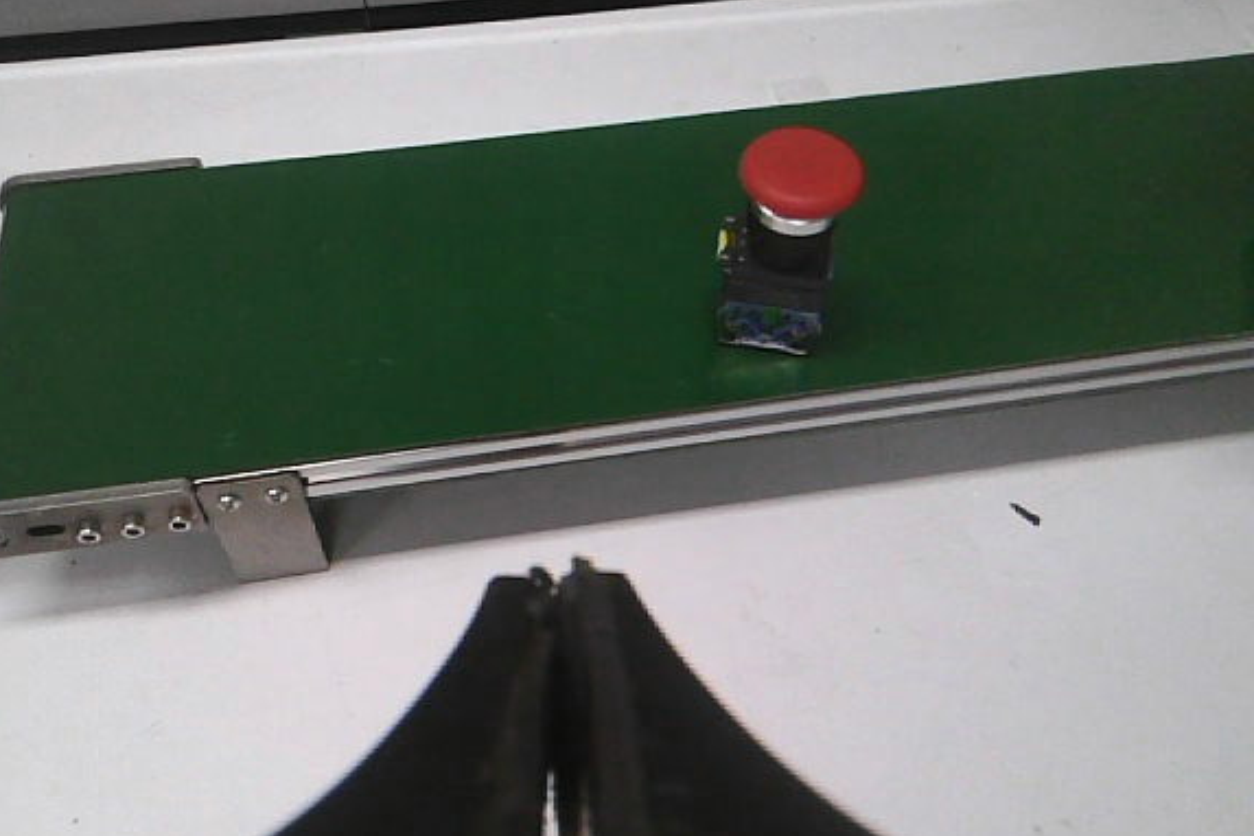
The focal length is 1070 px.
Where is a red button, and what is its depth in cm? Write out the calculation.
Pixel: (799, 171)
Edges: (740, 172), (863, 172)
Apparent size = 863 - 740 = 123 px
Actual size ≈ 3.8 cm
Depth = focal length · actual size / apparent size = 1070 · 3.8 / 123 = 33.1 cm
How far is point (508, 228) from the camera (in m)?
0.42
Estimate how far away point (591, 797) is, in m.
0.09
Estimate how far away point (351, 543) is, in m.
0.41
